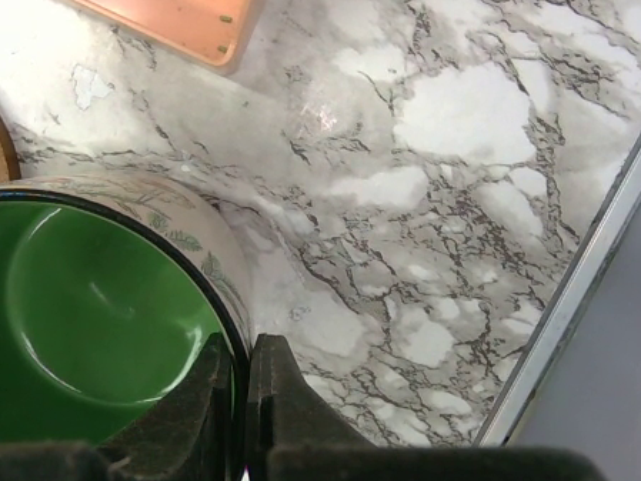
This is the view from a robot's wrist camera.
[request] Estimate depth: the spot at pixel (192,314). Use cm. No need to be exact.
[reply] 20 cm.
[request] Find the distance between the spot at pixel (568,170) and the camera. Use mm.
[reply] 244 mm.
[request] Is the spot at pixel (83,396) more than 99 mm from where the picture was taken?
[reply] Yes.
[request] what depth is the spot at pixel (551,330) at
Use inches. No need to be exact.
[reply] 10 in.
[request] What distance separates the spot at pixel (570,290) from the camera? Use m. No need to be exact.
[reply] 0.26 m.
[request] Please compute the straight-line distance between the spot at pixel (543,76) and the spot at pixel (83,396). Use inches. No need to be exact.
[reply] 8 in.
